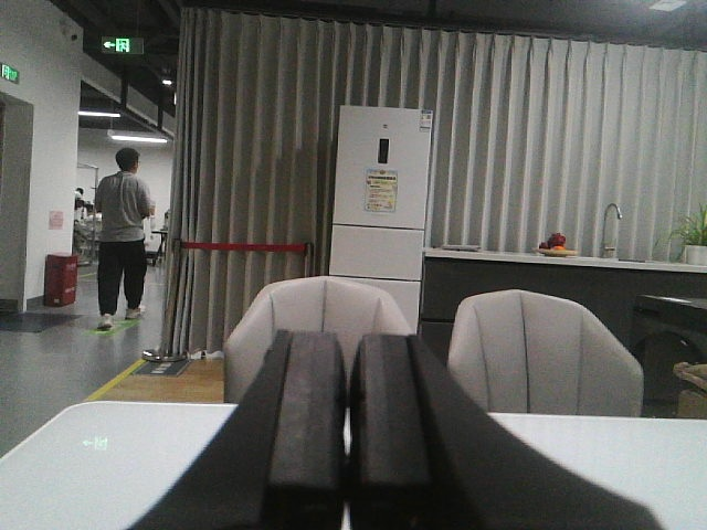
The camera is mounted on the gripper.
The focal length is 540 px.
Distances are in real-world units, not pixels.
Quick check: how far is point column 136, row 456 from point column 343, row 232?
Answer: A straight line from point column 136, row 456 to point column 343, row 232 would be 99.6 inches long.
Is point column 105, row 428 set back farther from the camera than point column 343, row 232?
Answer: No
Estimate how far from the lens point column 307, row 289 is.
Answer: Point column 307, row 289 lies at roughly 55.9 inches from the camera.
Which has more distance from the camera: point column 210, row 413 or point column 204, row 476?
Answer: As for point column 204, row 476 and point column 210, row 413, the farther away is point column 210, row 413.
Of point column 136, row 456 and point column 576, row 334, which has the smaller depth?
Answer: Of point column 136, row 456 and point column 576, row 334, the camera is closer to point column 136, row 456.
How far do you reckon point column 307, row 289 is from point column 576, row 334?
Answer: Straight-line distance, point column 307, row 289 to point column 576, row 334: 27.4 inches.
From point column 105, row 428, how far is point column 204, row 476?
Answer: The distance separating point column 105, row 428 and point column 204, row 476 is roughly 30.8 inches.
